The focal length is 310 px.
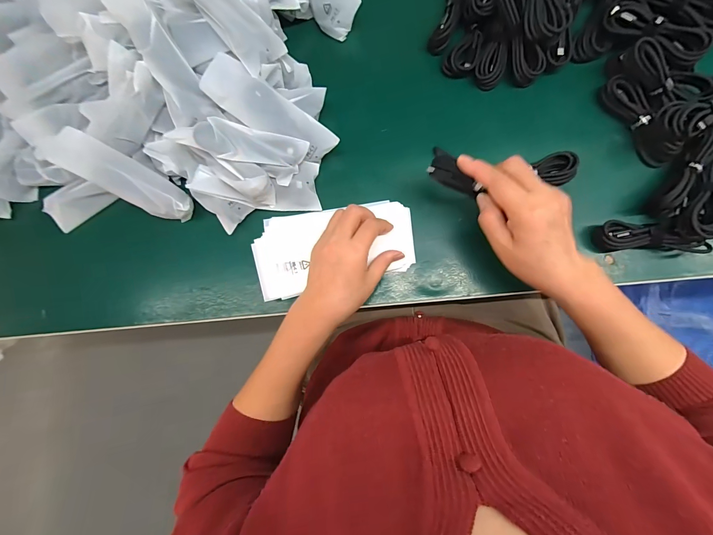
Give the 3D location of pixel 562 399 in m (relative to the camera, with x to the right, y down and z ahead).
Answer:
(0.130, 0.083, 0.198)

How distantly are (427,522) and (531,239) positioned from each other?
0.222 meters

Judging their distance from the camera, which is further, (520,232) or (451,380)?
(520,232)

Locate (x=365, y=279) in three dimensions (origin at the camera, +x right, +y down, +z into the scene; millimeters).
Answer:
(9, 12, 326)

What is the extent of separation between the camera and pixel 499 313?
45.9cm

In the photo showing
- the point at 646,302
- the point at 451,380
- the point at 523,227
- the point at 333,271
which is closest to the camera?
the point at 451,380

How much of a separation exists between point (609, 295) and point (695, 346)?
3.947 ft

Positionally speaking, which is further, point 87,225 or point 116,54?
point 87,225

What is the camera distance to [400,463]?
186 mm

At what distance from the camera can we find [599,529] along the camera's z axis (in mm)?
145

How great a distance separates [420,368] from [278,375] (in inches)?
6.02

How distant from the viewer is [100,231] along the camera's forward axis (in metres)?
0.421

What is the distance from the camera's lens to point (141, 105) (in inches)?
13.71

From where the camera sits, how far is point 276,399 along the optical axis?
0.308m

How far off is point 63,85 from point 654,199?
0.703 meters

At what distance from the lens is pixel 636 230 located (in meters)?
0.345

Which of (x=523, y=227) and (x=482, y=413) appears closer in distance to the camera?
(x=482, y=413)

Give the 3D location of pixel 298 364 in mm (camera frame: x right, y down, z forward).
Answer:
(-59, 99, 321)

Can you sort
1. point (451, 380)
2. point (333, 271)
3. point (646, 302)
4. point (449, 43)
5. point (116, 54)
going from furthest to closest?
point (646, 302) → point (449, 43) → point (116, 54) → point (333, 271) → point (451, 380)

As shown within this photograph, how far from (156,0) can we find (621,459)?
0.566 m

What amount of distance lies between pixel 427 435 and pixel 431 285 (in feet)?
0.660

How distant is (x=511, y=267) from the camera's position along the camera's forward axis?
0.971ft

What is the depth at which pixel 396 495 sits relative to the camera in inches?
6.78
